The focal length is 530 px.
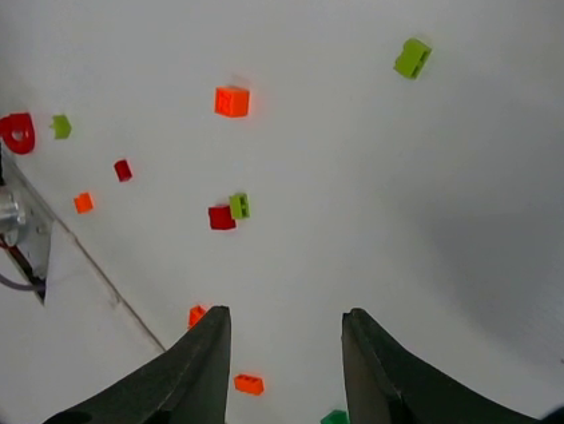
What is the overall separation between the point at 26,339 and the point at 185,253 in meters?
0.41

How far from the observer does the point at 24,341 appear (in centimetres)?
69.1

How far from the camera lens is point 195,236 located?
0.40 m

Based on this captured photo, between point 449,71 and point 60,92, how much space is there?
383 mm

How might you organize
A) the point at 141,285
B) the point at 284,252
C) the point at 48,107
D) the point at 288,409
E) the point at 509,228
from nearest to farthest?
the point at 509,228
the point at 284,252
the point at 288,409
the point at 141,285
the point at 48,107

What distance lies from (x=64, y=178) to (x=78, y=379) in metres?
0.23

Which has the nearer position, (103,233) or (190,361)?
(190,361)

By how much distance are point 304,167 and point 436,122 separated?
88 millimetres

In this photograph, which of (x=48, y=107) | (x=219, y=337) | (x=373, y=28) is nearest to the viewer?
(x=219, y=337)

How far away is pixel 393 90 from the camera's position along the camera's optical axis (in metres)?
0.26

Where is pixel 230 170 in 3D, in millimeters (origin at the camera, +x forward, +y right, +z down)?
(356, -34, -27)

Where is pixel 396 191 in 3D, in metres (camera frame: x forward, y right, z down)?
(0.272, 0.059, -0.010)

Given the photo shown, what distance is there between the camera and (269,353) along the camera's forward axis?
1.193ft

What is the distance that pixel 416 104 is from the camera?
0.838 feet

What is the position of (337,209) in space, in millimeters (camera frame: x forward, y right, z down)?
(300, 32, -1)

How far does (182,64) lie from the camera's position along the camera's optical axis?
1.214 feet

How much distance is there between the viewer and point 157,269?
442 millimetres

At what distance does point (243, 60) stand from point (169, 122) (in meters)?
0.09

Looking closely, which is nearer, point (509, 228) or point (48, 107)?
point (509, 228)

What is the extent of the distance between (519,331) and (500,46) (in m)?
0.13

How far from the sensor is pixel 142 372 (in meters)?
0.10

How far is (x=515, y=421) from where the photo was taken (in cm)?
7.1

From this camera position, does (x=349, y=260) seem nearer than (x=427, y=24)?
No
